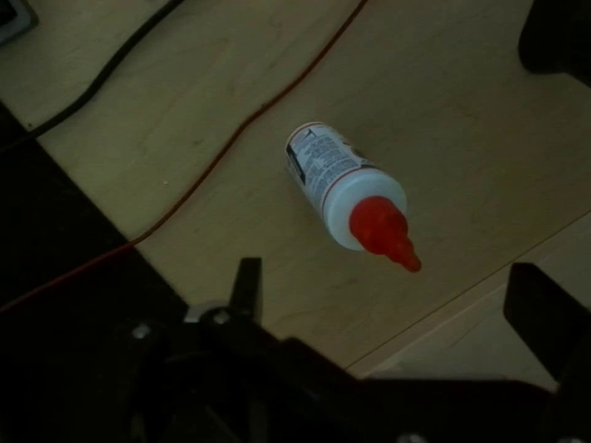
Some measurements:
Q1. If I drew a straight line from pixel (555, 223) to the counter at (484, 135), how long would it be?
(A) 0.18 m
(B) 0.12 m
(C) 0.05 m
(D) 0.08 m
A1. B

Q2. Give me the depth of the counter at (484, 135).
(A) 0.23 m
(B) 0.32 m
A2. B

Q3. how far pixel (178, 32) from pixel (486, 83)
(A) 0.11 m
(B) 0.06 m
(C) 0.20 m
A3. C

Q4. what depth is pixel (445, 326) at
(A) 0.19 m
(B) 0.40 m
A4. B

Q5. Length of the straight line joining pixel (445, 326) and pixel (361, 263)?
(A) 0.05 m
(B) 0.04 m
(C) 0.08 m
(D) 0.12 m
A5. D

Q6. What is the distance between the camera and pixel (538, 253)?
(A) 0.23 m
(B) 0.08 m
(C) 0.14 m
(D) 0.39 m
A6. D

